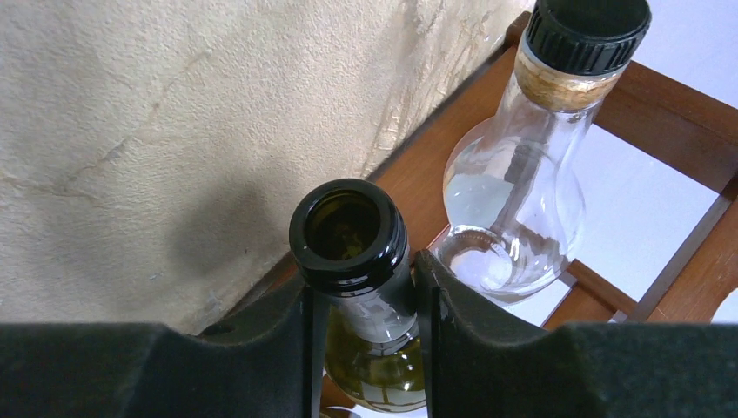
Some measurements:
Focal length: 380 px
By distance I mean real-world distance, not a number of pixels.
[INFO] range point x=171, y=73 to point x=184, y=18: 0.011 m.
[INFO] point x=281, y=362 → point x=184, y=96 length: 0.060 m.
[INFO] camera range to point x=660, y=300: 0.130 m.
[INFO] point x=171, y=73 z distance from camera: 0.077 m.
